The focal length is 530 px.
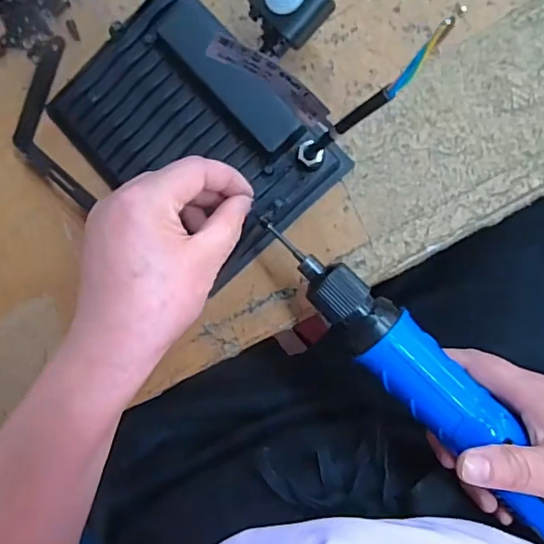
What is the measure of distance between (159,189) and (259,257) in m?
0.117

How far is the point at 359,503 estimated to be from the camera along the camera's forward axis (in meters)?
0.327

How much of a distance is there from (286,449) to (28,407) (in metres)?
0.173

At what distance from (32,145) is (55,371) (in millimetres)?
201

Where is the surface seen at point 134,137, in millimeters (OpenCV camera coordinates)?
(-95, -90, 358)

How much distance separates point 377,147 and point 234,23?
0.427ft

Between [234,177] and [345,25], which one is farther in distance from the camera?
[345,25]

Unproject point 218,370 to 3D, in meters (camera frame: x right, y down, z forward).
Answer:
(-0.048, 0.084, 0.440)

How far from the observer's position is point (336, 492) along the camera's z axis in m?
0.330

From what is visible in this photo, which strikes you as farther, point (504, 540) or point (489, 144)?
point (489, 144)

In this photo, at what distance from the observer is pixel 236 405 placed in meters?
0.431

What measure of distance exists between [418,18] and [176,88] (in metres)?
0.164

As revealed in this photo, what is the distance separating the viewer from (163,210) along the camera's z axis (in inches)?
10.27

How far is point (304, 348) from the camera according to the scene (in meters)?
0.414

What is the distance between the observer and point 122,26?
358 millimetres

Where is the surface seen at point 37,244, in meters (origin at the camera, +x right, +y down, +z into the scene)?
(-0.175, -0.019, 0.379)

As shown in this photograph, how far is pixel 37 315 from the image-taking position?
0.375 metres

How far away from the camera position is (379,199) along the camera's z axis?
35.7 cm

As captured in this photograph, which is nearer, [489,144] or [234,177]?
[234,177]

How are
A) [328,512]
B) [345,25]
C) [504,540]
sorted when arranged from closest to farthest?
1. [504,540]
2. [328,512]
3. [345,25]

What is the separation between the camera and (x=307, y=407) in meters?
0.406

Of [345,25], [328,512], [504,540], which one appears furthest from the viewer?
[345,25]

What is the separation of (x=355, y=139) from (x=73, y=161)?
8.06 inches
